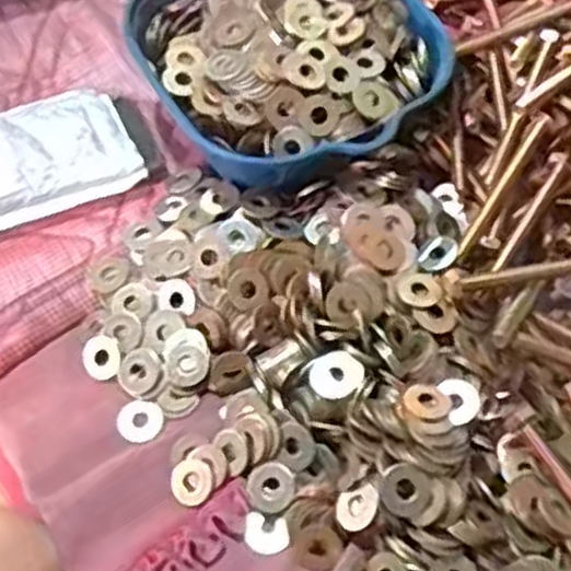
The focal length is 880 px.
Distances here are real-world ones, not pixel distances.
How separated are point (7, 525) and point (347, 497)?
0.566 feet

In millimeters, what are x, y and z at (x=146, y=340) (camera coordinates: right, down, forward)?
(-81, 32, 512)

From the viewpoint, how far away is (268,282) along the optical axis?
0.506 metres

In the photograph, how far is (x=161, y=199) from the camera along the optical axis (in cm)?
56.6

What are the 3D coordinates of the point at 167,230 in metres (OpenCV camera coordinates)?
(-0.072, -0.034, 0.539)

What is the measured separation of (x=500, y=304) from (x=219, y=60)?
0.729 ft

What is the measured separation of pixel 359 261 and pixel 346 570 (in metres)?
0.169

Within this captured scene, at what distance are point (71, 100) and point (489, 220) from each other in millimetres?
294

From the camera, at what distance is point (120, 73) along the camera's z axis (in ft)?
2.046

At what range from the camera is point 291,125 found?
525mm

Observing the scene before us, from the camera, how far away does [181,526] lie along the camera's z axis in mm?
460

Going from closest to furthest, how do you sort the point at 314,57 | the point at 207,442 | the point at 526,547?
1. the point at 526,547
2. the point at 207,442
3. the point at 314,57

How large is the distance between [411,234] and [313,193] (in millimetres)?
66

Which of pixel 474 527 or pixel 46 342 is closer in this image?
pixel 474 527

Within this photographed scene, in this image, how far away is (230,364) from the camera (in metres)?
0.498

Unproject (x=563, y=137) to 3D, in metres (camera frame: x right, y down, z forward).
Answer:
(0.172, -0.092, 0.535)

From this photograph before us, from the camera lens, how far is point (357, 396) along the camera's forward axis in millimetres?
467

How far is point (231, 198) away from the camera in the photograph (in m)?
0.544

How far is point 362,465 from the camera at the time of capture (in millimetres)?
450

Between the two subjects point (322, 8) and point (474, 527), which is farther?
point (322, 8)

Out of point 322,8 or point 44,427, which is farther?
point 322,8

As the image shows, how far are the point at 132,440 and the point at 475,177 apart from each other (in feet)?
0.890

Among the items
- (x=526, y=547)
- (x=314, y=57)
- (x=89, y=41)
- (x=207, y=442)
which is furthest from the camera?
(x=89, y=41)
